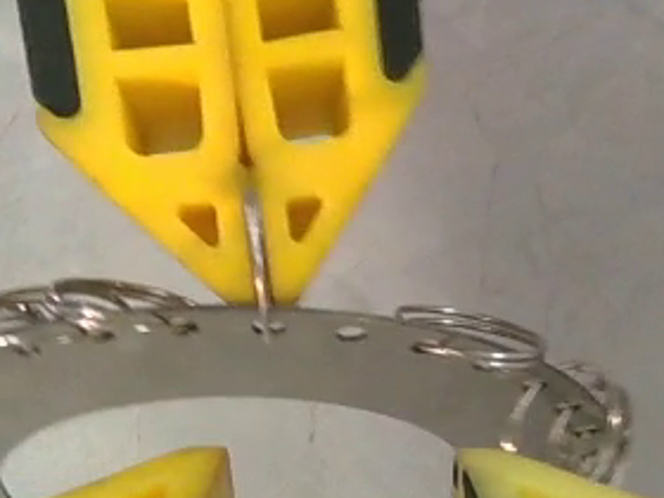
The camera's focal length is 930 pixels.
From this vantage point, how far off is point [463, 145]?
Approx. 37.2 centimeters.

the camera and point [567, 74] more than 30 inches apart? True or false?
False.

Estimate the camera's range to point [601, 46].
Approx. 40.5 centimeters.

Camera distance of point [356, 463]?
Approx. 30.1 centimeters.

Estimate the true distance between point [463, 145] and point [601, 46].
Approx. 8.8 centimeters.

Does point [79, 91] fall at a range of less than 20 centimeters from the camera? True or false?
True.

